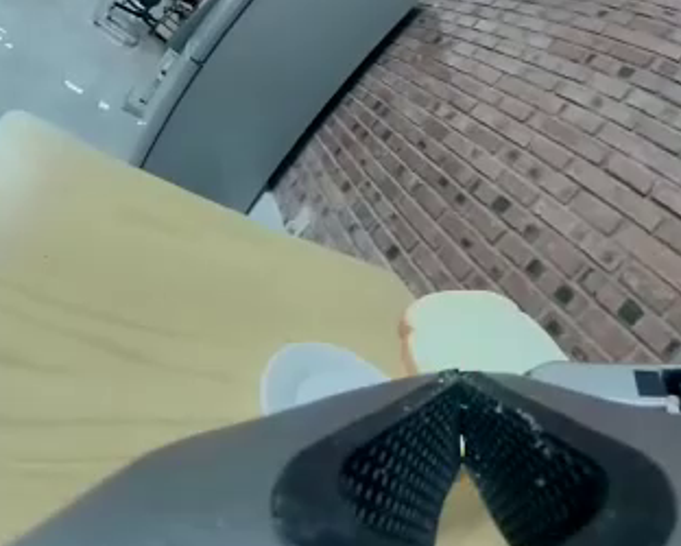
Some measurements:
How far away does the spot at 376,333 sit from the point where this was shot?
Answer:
0.453 metres
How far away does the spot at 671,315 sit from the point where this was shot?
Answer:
0.408 metres
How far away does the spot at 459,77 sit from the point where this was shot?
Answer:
0.905 metres
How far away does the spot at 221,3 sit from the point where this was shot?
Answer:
1.035 metres
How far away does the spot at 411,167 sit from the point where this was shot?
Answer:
0.980 metres
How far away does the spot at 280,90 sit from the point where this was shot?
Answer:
1.269 metres
